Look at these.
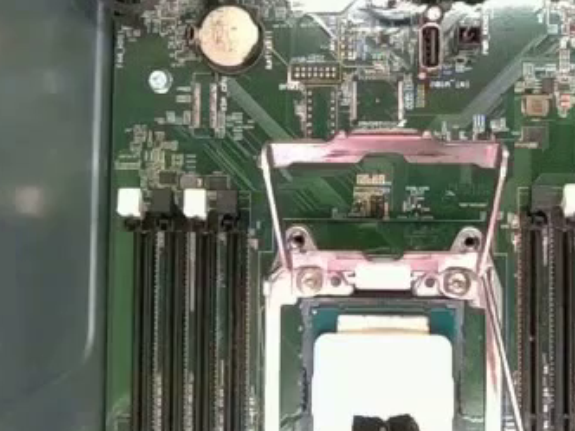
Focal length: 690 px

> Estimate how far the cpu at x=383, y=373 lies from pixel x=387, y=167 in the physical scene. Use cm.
6.4
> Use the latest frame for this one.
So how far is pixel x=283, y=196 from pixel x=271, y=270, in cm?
2.4
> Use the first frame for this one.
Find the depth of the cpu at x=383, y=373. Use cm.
21.4
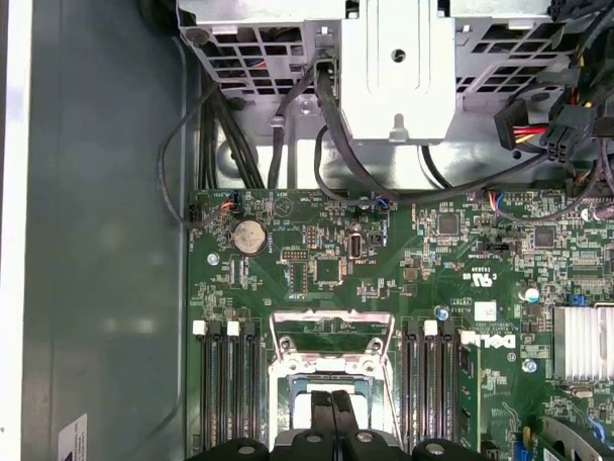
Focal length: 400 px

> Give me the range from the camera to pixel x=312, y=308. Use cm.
24.8
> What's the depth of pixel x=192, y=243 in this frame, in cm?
25.4
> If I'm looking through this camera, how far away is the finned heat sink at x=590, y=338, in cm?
23.0
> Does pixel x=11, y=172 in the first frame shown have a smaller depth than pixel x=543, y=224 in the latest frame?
Yes.
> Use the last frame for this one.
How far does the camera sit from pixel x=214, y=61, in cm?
21.5
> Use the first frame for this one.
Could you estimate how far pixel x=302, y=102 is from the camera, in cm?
22.4
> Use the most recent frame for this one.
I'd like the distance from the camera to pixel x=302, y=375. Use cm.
24.2
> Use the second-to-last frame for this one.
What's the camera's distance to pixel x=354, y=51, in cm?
22.1
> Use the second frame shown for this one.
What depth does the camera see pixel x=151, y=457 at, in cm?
20.7
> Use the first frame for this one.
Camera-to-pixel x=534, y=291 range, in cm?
21.3
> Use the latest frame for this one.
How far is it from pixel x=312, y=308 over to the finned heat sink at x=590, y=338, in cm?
16.4
